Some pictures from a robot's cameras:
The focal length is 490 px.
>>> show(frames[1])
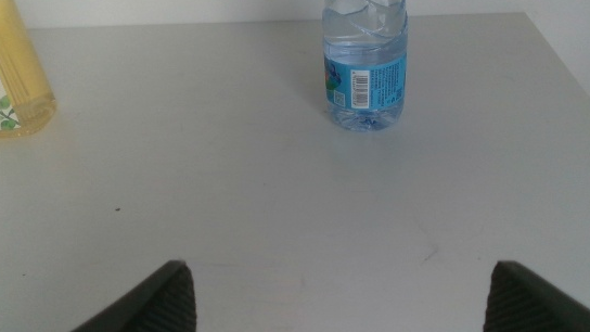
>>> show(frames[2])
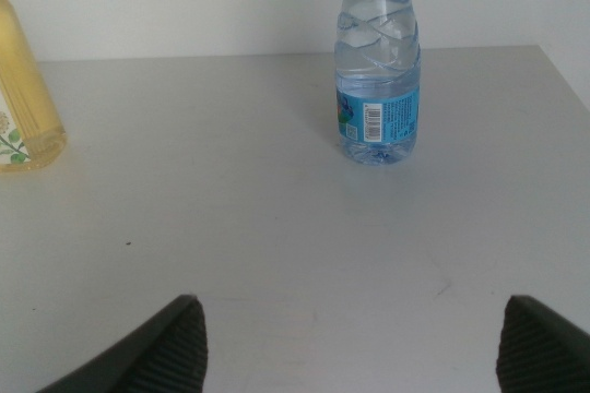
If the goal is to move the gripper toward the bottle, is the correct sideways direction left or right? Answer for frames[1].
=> left
